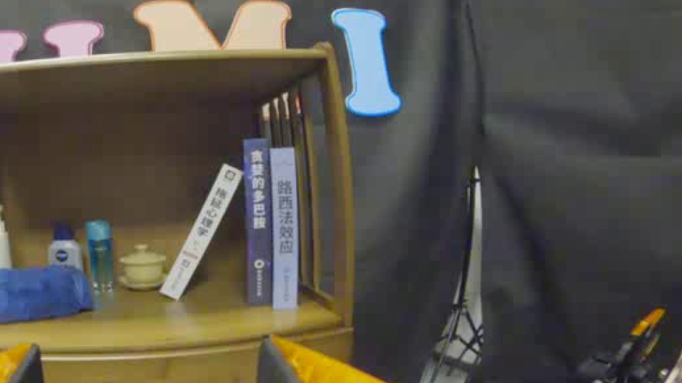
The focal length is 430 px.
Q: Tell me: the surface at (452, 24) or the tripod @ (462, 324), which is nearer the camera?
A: Should be the surface at (452, 24).
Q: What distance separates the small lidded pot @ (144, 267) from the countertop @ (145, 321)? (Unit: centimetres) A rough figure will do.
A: Just about 17 cm.
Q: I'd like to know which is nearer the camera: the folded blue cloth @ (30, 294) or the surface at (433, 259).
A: The folded blue cloth @ (30, 294) is closer.
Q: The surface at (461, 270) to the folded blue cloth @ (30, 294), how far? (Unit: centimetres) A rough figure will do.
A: roughly 118 cm
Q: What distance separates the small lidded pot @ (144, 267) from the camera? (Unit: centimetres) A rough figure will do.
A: Looks like 65 cm.
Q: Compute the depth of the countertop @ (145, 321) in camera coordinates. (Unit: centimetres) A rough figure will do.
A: 51 cm, roughly.
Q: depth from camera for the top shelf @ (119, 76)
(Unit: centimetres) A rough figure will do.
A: Looks like 50 cm.
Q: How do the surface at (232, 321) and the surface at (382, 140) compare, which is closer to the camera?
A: Looks like the surface at (232, 321).
